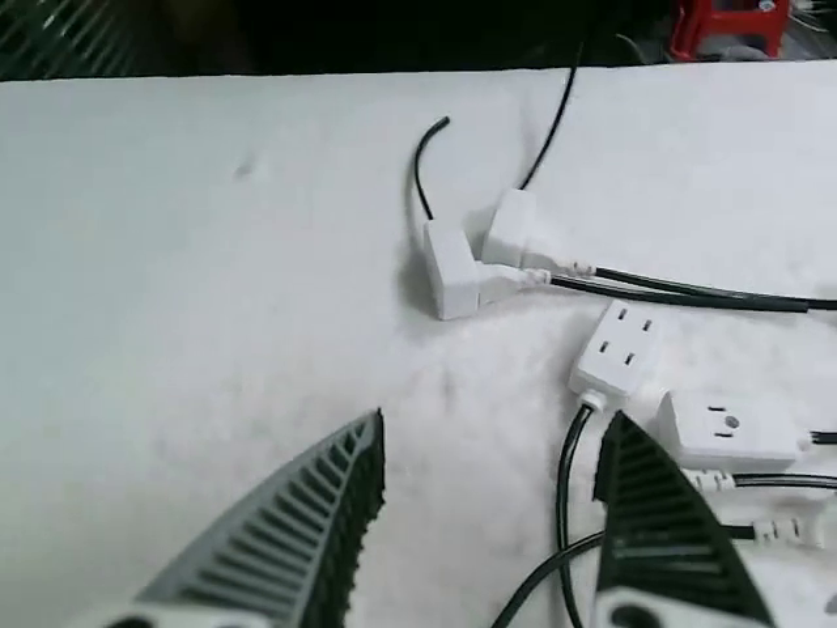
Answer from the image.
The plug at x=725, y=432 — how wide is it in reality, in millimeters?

31 mm

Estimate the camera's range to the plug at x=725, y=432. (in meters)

0.239 m

